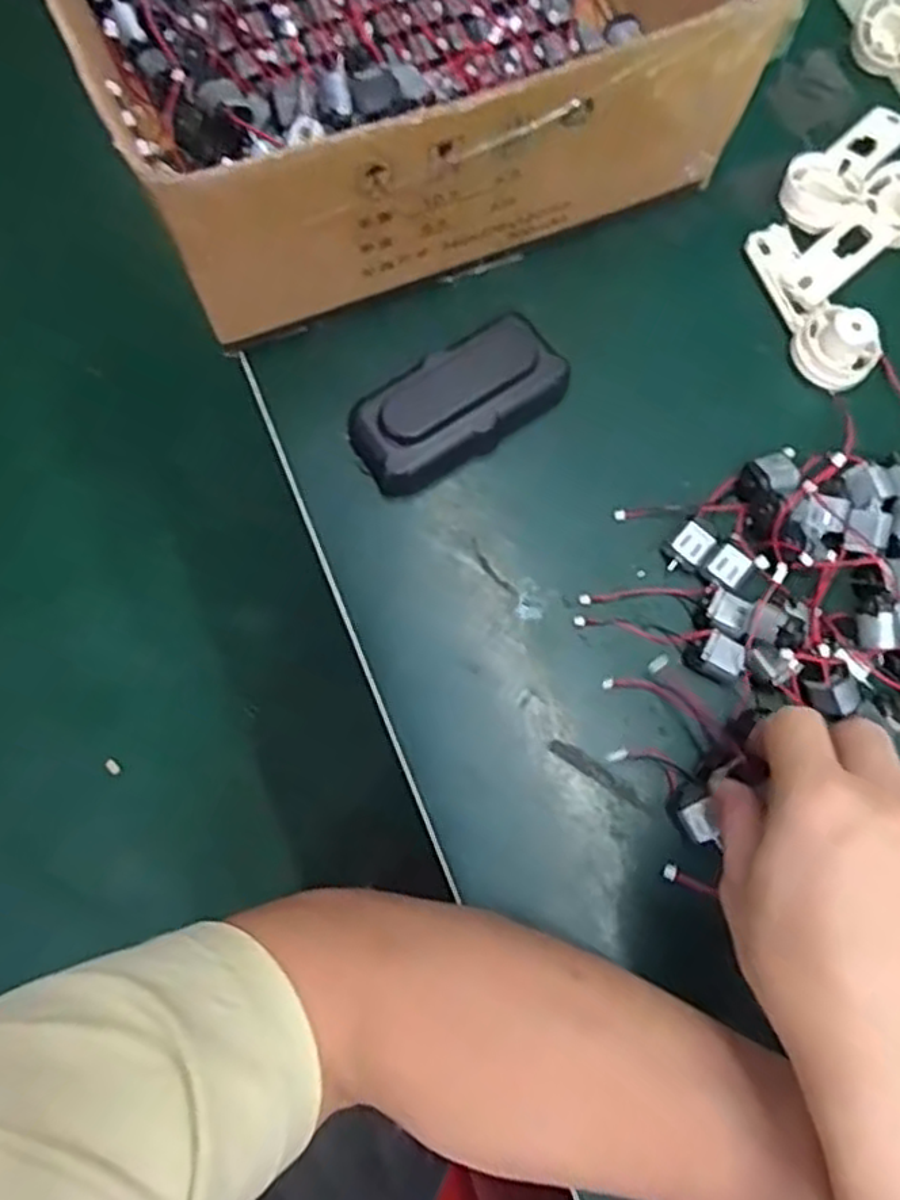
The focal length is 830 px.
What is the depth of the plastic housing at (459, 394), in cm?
41.0
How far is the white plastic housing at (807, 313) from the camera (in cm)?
42.1
